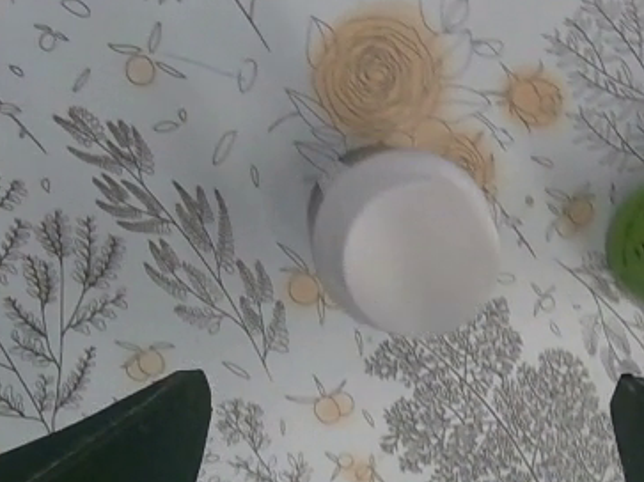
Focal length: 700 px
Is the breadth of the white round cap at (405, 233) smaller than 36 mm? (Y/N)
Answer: N.
